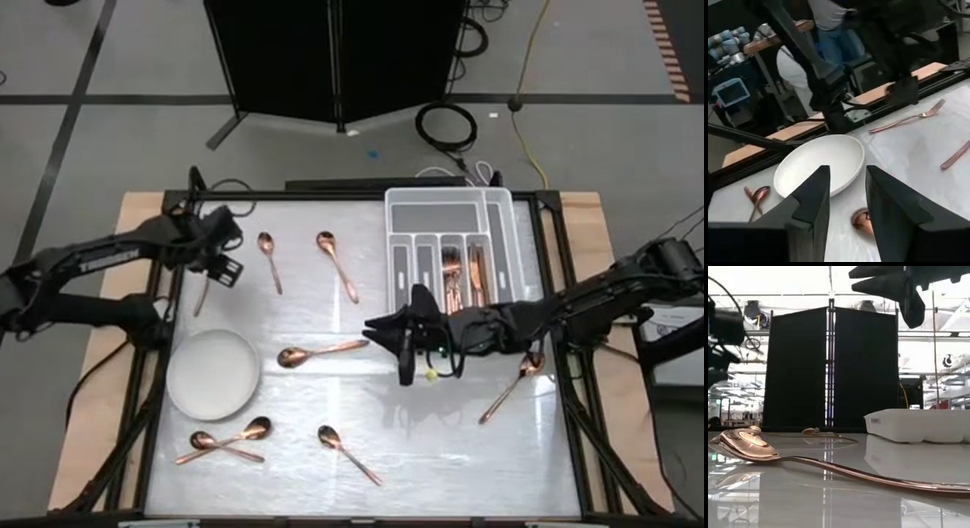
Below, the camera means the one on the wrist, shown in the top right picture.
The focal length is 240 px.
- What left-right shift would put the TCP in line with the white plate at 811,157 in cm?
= 4.4 left
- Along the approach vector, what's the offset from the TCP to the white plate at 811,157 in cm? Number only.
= 38.6
